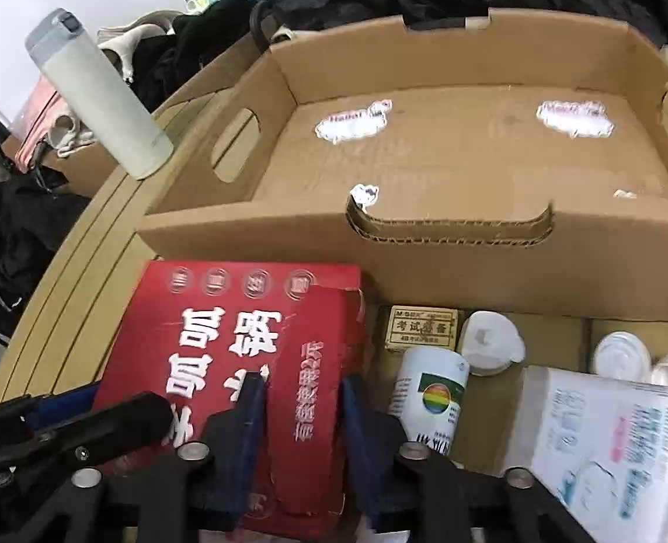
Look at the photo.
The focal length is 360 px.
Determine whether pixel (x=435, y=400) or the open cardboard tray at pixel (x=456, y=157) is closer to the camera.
pixel (x=435, y=400)
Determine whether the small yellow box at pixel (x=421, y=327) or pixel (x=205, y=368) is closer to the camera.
pixel (x=205, y=368)
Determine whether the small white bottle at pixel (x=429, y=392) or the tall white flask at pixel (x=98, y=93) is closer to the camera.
the small white bottle
